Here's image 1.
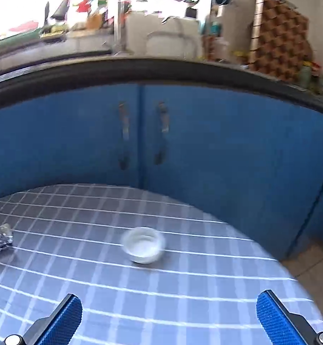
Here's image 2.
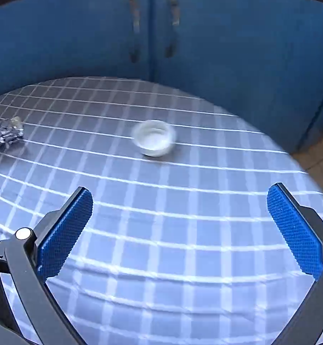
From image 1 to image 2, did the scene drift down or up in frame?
up
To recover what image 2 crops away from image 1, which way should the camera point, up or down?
up
